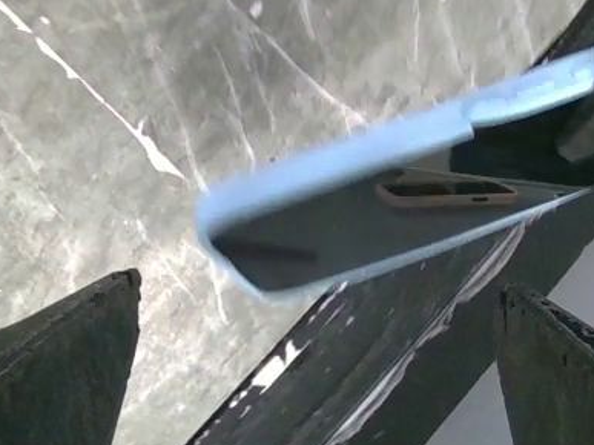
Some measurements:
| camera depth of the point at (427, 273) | 38.5cm. |
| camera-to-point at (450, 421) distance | 40.9cm. |
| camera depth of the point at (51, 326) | 11.1cm. |
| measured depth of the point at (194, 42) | 31.9cm. |
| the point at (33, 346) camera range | 10.3cm. |
